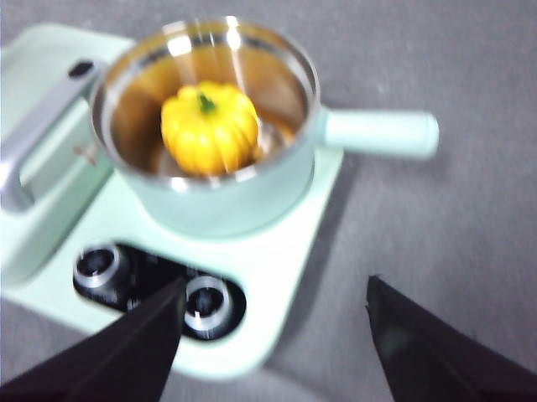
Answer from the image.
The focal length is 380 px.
Operator: Trimming the picture strip by strip from its top, does the steamer at (211, 202) survive longer than the yellow pumpkin at (208, 126)?
Robot: yes
Operator: If your eyes travel up the frame, which of the steamer at (211, 202) or the yellow pumpkin at (208, 126) is the final one they meet?
Robot: the yellow pumpkin
